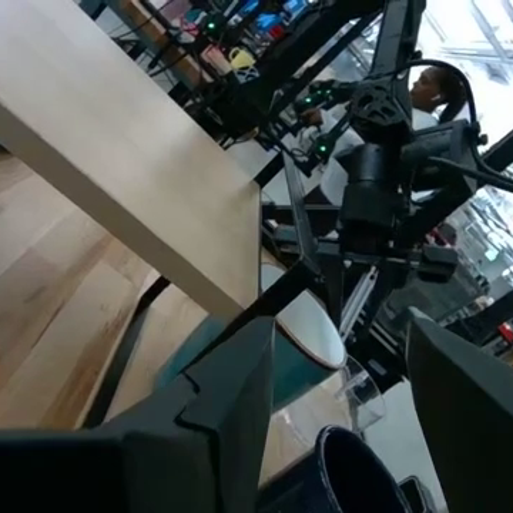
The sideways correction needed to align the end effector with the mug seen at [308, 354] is 1.0 cm left.
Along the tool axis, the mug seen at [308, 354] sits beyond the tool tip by 16.9 cm.
